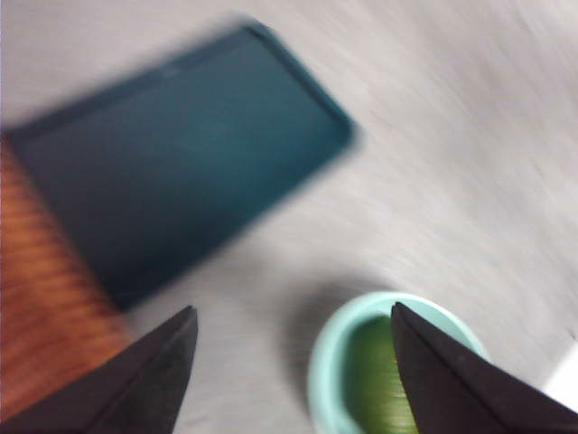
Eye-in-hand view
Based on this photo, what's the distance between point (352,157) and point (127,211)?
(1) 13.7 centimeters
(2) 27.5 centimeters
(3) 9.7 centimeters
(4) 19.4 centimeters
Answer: 4
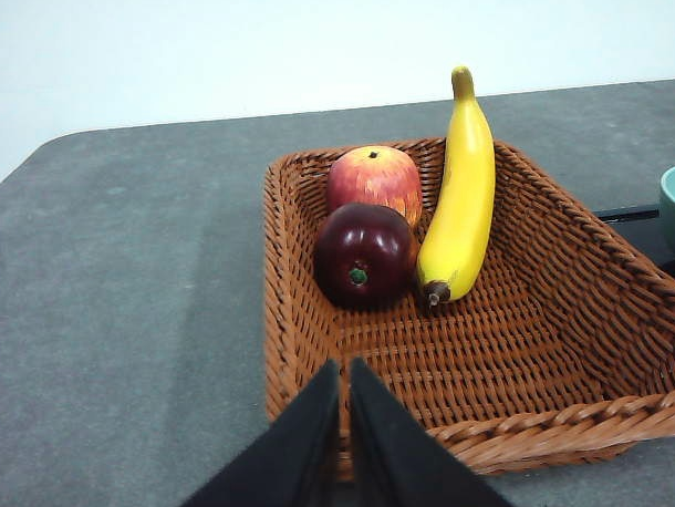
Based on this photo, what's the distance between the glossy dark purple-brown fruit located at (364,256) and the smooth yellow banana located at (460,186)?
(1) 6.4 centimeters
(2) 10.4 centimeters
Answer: 2
